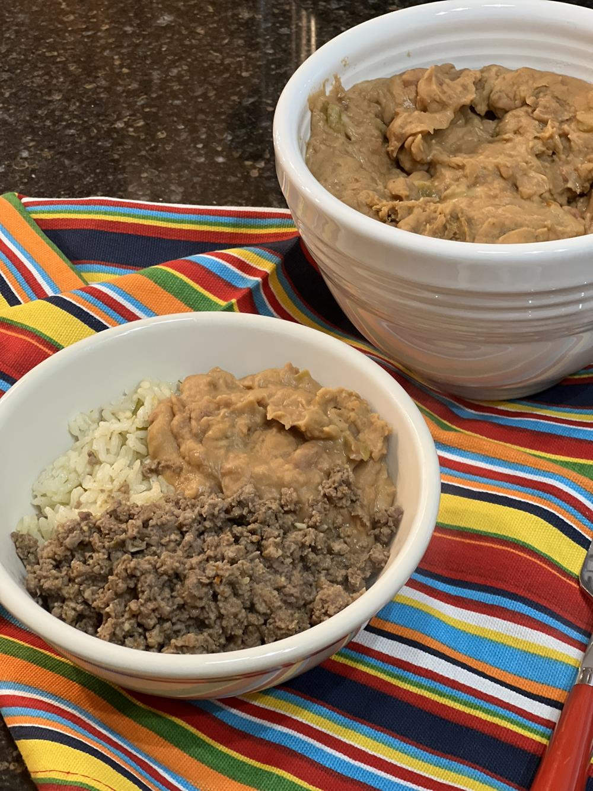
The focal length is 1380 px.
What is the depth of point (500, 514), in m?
0.552
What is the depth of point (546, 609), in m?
0.525
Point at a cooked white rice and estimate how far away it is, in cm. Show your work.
Location: (101, 462)
Edges: (32, 533), (172, 384)
Size in pixels = sqrt((172 - 32)^2 + (533 - 384)^2) = 204 px
Real size: about 7.9 cm
Distance from the camera = focal length * real size / size in pixels = 1380 * 7.9 / 204 = 53.4 cm
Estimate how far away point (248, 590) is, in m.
0.482
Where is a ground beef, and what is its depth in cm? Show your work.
Location: (209, 568)
Edges: (28, 587), (386, 549)
Size in pixels = sqrt((386 - 28)^2 + (587 - 549)^2) = 360 px
Real size: about 12.7 cm
Distance from the camera = focal length * real size / size in pixels = 1380 * 12.7 / 360 = 48.7 cm
